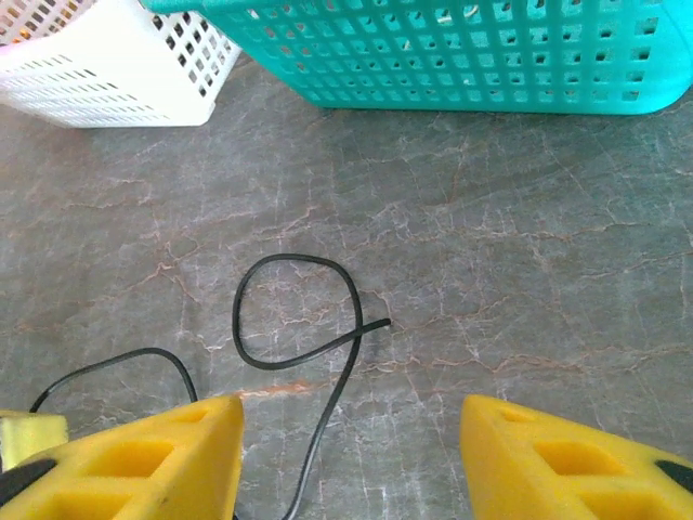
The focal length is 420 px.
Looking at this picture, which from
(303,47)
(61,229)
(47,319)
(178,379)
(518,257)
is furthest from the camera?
(61,229)

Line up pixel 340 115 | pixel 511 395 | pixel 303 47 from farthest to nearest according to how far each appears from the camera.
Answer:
pixel 340 115, pixel 303 47, pixel 511 395

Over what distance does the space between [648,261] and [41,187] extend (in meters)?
0.45

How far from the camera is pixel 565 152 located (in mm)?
192

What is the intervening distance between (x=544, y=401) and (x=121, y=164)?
0.34 meters

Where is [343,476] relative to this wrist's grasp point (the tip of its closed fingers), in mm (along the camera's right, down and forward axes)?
(-3, 53, 75)

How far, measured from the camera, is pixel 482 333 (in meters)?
0.17

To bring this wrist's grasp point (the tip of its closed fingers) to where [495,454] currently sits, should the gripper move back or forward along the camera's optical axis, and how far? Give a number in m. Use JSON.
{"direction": "back", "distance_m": 0.021}

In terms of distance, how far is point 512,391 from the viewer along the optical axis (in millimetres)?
158

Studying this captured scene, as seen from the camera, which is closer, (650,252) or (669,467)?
(669,467)

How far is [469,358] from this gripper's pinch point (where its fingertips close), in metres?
0.09

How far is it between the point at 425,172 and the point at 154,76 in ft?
0.58

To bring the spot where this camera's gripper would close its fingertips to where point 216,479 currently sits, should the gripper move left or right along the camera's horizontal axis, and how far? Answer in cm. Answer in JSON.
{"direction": "left", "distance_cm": 2.5}

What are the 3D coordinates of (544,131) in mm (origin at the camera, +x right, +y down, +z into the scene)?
(92, -60, 201)

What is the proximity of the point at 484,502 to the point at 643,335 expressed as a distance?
10.8 centimetres

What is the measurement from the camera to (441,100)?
0.21 m

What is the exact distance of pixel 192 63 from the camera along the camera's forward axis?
276mm

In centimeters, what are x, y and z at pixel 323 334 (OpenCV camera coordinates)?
(-1.3, 3.7, 20.0)

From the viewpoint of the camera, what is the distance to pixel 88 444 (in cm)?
6.9

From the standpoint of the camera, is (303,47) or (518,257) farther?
(303,47)

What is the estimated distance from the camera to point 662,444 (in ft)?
0.44

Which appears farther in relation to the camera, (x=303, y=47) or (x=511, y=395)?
(x=303, y=47)

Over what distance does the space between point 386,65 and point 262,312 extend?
0.444 feet

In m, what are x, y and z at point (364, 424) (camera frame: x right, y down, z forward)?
(0.006, 0.069, 0.175)

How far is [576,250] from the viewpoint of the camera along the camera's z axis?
0.17 metres

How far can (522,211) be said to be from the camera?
18.8 centimetres

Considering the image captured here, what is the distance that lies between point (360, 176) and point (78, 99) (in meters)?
0.22
